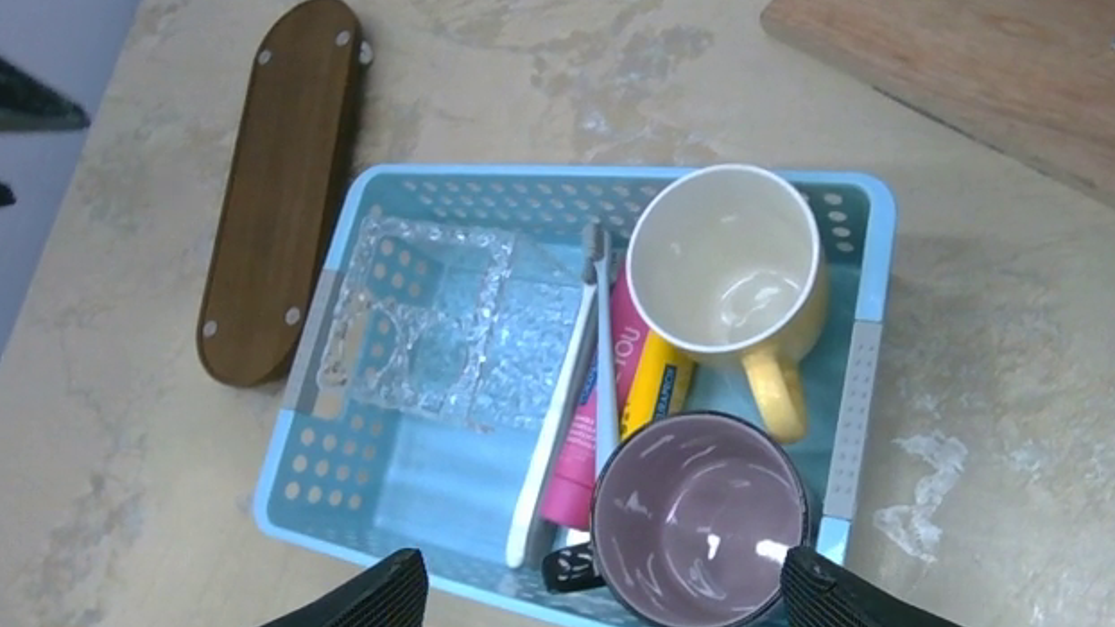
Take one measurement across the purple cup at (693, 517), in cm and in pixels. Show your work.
True size ~ 8.7 cm
Edge pixels: (643, 618), (742, 421)
Apparent size = sqrt((742 - 643)**2 + (618 - 421)**2) = 220 px
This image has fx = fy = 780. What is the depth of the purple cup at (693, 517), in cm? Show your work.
Distance from the camera = focal length * true size / apparent size = 780 * 8.7 / 220 = 30.8 cm
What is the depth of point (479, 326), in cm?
38.3
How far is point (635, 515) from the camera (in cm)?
33.2
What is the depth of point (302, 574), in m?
0.486
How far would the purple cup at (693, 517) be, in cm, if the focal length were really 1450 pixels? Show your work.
Distance from the camera = focal length * true size / apparent size = 1450 * 8.7 / 220 = 57.3 cm
